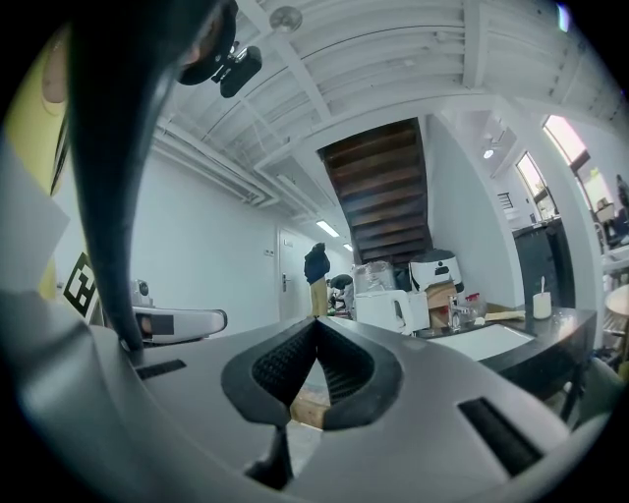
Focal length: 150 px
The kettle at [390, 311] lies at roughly 45 centimetres from the camera.
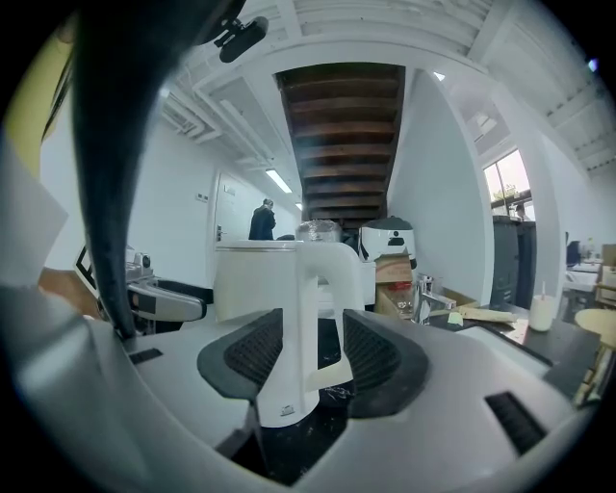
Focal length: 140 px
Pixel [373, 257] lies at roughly 110 centimetres from the camera.
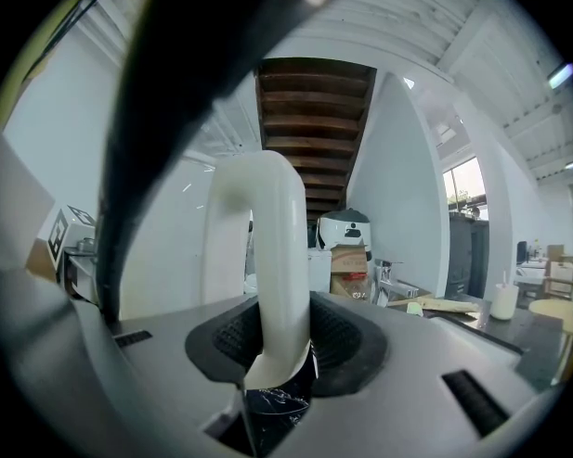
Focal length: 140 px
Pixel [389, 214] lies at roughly 113 centimetres from the camera.
